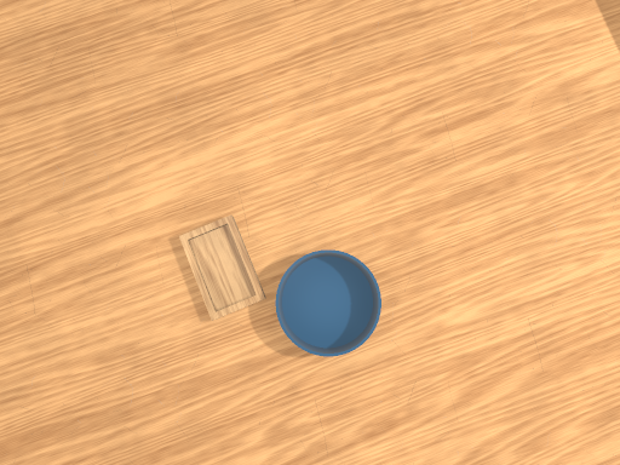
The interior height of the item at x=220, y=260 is 8 millimeters.
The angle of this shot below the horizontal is 84 degrees.
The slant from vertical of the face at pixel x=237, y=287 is 90 degrees.
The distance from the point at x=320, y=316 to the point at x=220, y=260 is 131 millimeters.
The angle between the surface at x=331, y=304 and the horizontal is 0 degrees.
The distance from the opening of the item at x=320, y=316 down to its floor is 30 millimeters.
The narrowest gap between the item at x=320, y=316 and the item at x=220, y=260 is 14 millimeters.
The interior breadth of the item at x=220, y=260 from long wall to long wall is 49 millimeters.
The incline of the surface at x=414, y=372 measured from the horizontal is 0 degrees.
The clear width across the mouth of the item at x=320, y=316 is 109 millimeters.
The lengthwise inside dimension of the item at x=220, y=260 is 88 millimeters.
